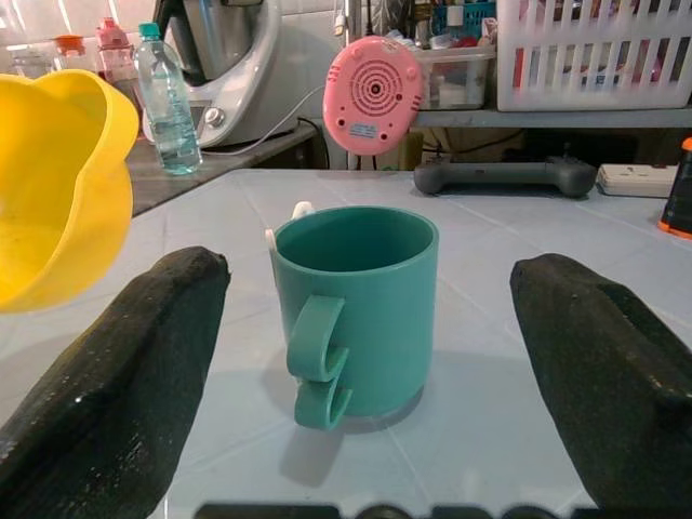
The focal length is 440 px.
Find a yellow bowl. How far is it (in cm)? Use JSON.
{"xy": [68, 127], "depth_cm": 21.5}
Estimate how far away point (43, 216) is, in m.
0.24
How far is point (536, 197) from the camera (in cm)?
50.9
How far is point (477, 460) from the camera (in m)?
0.20
